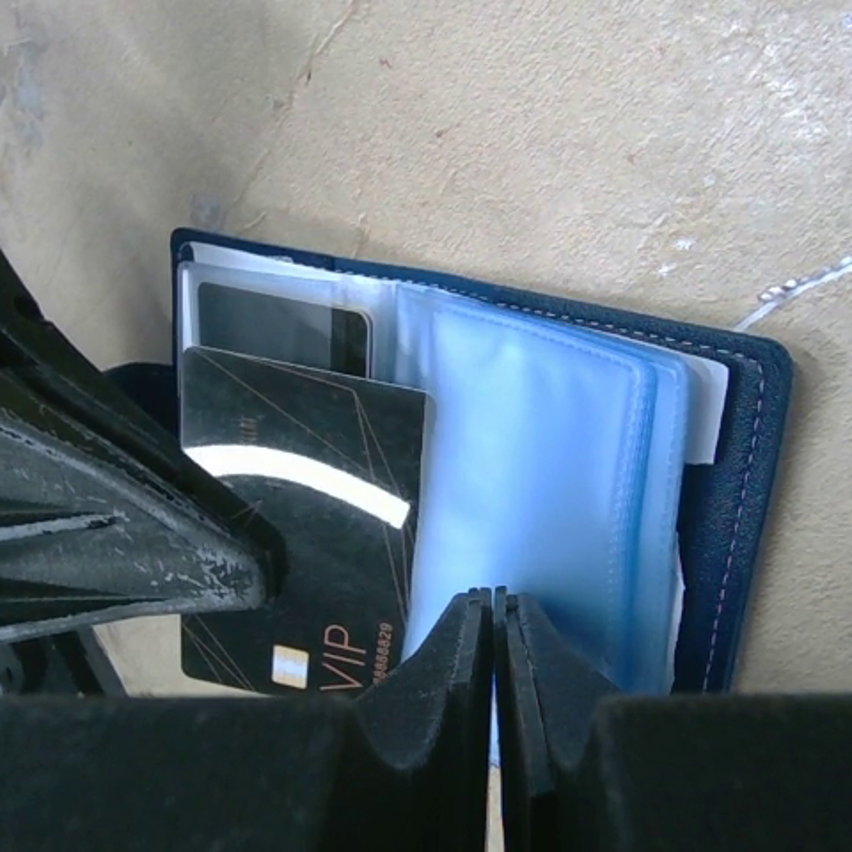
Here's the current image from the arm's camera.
> Suppose the gripper picks items starting from the bottom of the frame and working up. Which of the sleeve seen at (281,329) or the black credit card seen at (307,515) does it pick second?
the sleeve
> Would it be wrong to say the sleeve seen at (281,329) is in the right half of the picture?
yes
> If a wipe transition reveals the image starting from the left edge, is the gripper revealed after or before the black credit card seen at (307,515)?
after
